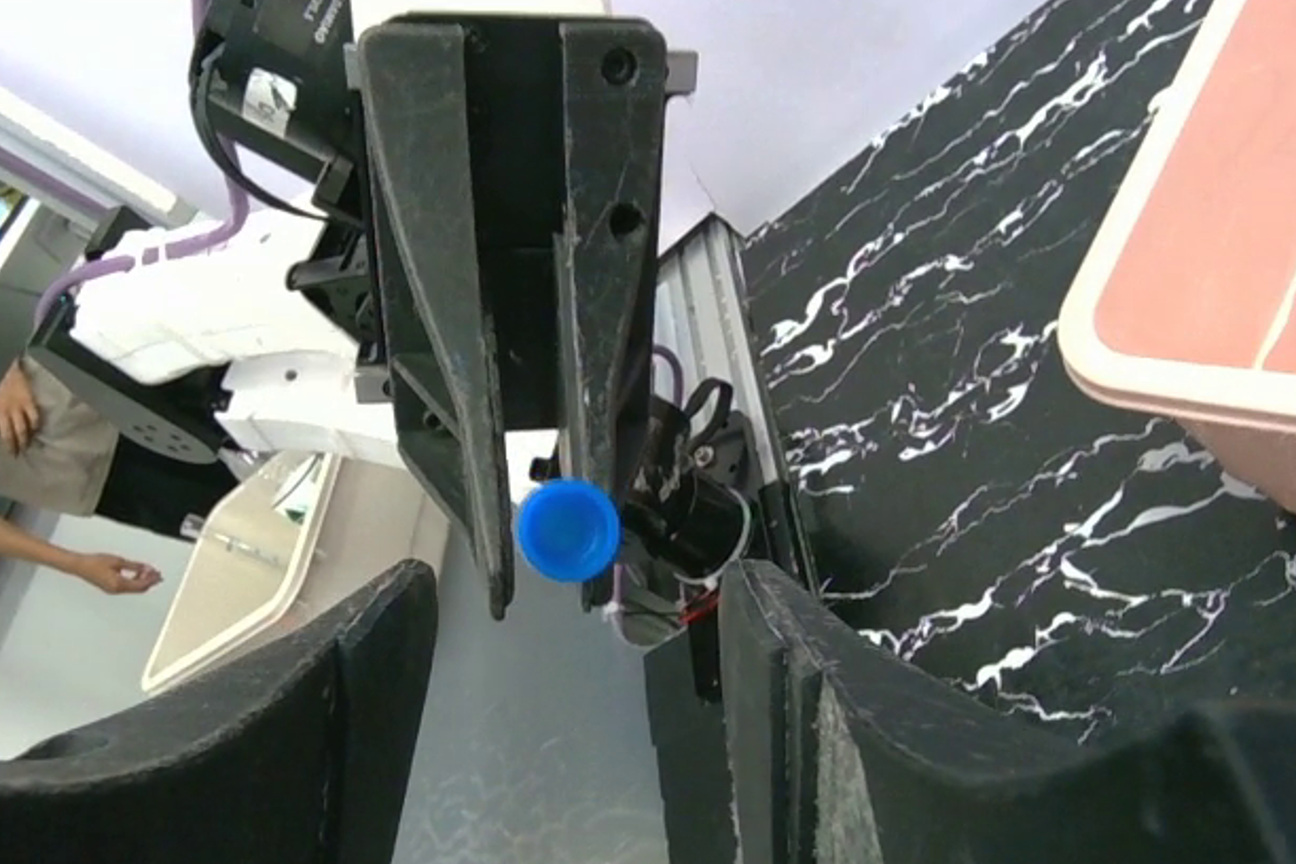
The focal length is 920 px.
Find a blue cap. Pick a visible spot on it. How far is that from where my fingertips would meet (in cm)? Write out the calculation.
Where the fingertips would meet: pixel (574, 575), depth ≈ 14.9 cm
Blue cap: pixel (566, 517), depth ≈ 11.6 cm
Ahead = object depth - fingertip depth = 11.6 - 14.9 = -3.3 cm
Right of the fingertips ≈ 0.1 cm
Down from the fingertips ≈ -1.1 cm
Straight-line distance = √(ahead² + right² + down²) = √((-3.3)² + 0.1² + (-1.1)²) = 3.5 cm
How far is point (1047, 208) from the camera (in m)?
0.521
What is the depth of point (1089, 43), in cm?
55.5
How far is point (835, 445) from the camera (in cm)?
56.0
